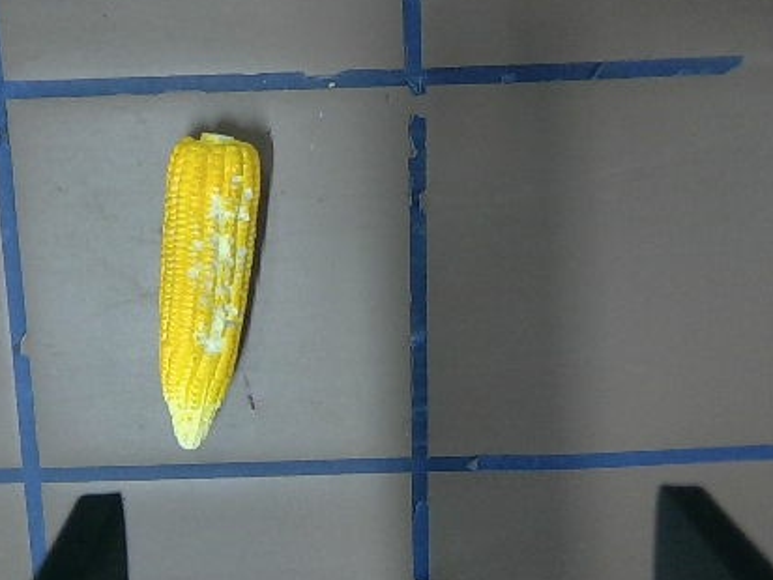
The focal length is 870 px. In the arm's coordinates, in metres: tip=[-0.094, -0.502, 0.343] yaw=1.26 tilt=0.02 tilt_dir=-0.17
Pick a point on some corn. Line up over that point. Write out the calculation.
Corn: pixel (212, 188)
Where the gripper would land: (339, 215)
Error right in the picture ≈ -0.068 m
Error up in the picture ≈ 0.024 m
Picture right, in the arm's axes = (cos(yaw), sin(yaw)) = (cos(1.26), sin(1.26)) = (0.306, 0.952)
Picture up, in the arm's axes = (-sin(yaw), cos(yaw)) = (-0.952, 0.306)
Move = error right × picture right + error up × picture up = -0.068 × (0.306, 0.952) + 0.024 × (-0.952, 0.306) = (-0.044, -0.057) m
Goal = tip + move = (-0.094, -0.502) + (-0.044, -0.057) = (-0.138, -0.559) m
Distance to move = √((-0.044)² + (-0.057)²) = 0.072 m
Already lined up (within 0.02 m)? 0.072 ≥ 0.02, so no
